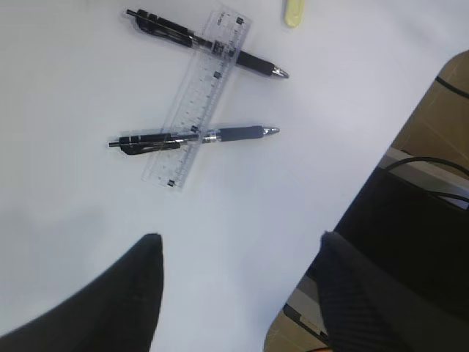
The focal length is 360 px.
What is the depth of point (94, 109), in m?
0.306
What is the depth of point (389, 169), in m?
0.775
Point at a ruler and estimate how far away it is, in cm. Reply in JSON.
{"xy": [168, 166], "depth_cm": 31.6}
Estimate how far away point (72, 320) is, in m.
0.071
